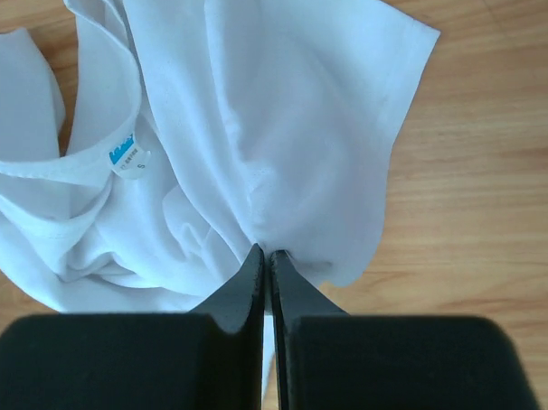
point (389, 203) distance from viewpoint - 22 cm
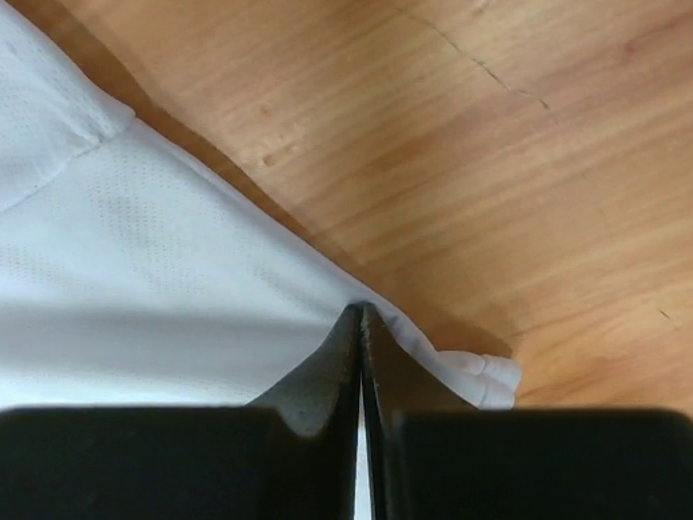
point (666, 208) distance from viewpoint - 13 cm
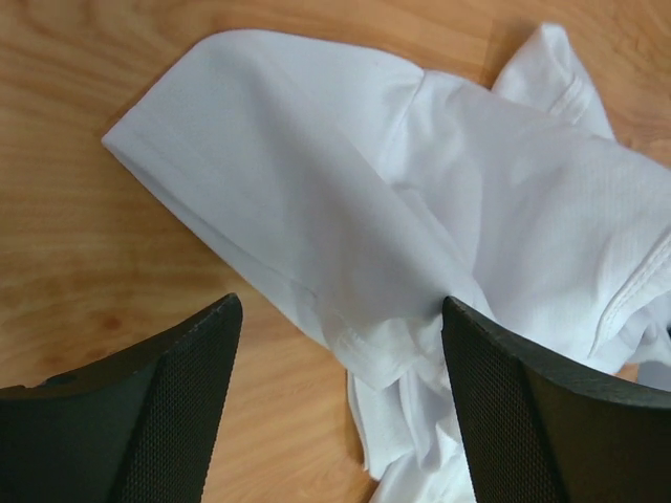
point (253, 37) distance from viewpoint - 13 cm
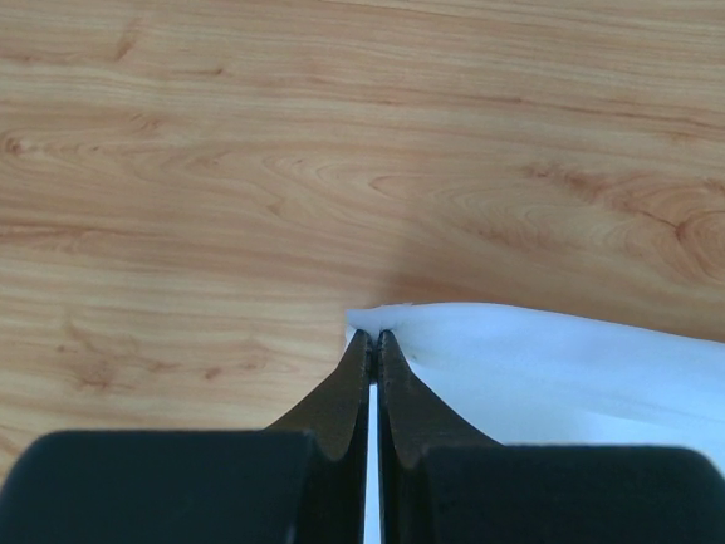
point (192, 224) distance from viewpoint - 28 cm
